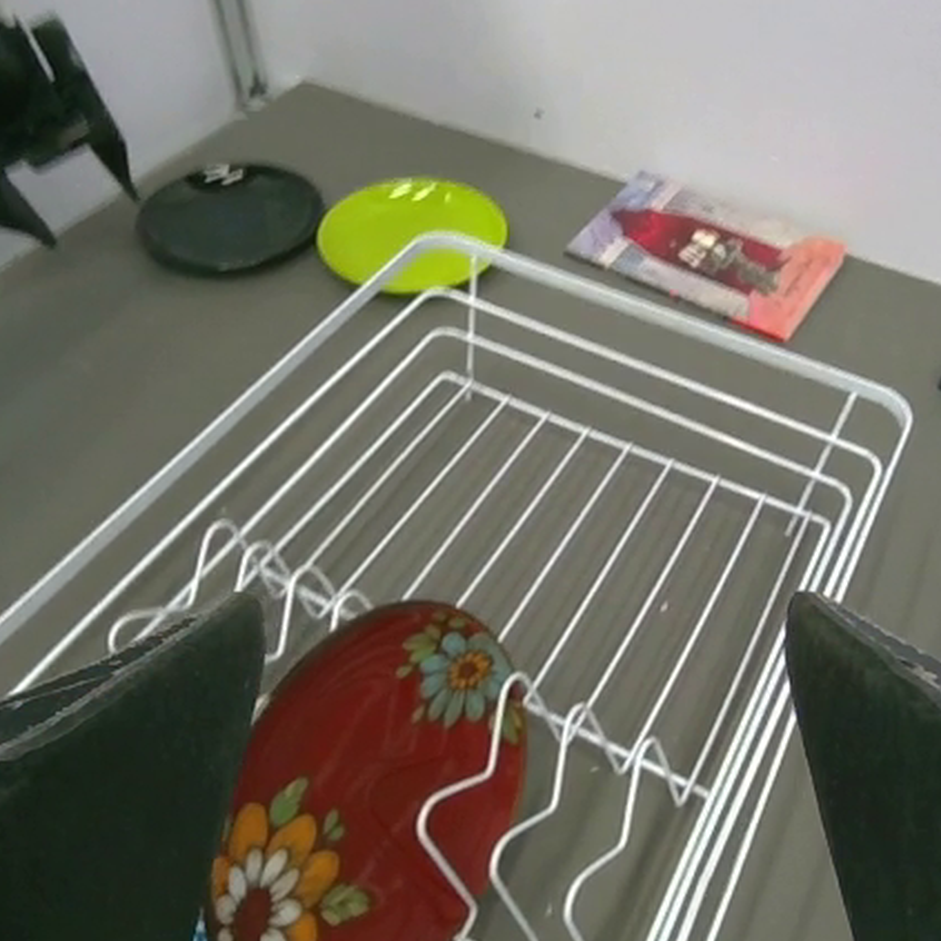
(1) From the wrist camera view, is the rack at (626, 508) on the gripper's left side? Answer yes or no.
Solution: No
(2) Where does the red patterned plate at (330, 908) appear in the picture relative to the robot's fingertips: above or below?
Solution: In the picture, the red patterned plate at (330, 908) is below the robot's fingertips.
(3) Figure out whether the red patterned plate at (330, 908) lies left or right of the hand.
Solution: My answer: left.
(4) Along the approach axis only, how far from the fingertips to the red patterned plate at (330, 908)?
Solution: 1.1 cm in the pointing direction.
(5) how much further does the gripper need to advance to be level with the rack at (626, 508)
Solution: Roughly 26.6 cm.
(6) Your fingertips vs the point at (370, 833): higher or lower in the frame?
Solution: In the frame, the fingertips appear higher than the point at (370, 833).
